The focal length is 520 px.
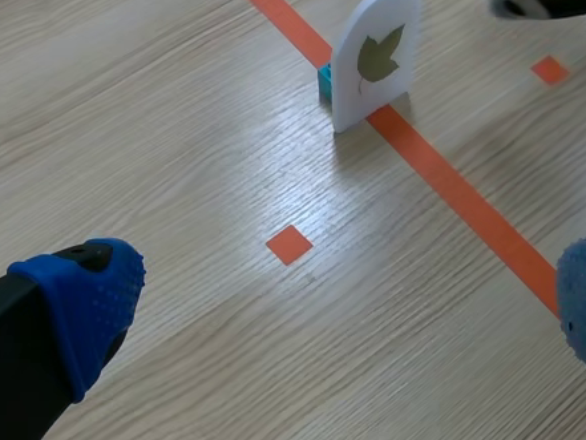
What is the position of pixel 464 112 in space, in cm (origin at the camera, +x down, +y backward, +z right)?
(-7.1, -34.2, 11.3)

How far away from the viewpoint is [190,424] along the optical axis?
10.53 inches

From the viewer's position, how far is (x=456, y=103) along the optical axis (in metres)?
0.35

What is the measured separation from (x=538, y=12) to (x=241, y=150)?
19.6 cm

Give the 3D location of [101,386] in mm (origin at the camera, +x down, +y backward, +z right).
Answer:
(90, -280, -103)

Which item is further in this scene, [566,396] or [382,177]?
[382,177]

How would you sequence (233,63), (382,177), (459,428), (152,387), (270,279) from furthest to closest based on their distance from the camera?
(233,63) > (382,177) > (270,279) > (152,387) > (459,428)

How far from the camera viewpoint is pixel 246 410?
0.27 metres

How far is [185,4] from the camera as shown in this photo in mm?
402

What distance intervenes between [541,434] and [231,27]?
1.083 feet

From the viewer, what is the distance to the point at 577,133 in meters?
0.33

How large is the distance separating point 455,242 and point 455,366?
0.07m

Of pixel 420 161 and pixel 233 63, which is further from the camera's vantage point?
pixel 233 63

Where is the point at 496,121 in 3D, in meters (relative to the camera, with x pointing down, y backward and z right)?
(-0.064, -0.337, 0.132)

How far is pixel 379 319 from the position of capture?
11.20 inches

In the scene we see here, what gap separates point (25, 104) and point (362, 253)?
0.26 m

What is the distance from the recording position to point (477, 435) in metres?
0.26

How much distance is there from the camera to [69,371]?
91mm

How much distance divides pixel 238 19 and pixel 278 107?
8.7 cm

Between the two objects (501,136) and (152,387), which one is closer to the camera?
(152,387)

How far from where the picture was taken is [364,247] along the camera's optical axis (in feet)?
1.00

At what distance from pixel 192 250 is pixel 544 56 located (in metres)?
0.27

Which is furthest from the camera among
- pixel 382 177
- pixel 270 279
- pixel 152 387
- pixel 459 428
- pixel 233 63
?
pixel 233 63
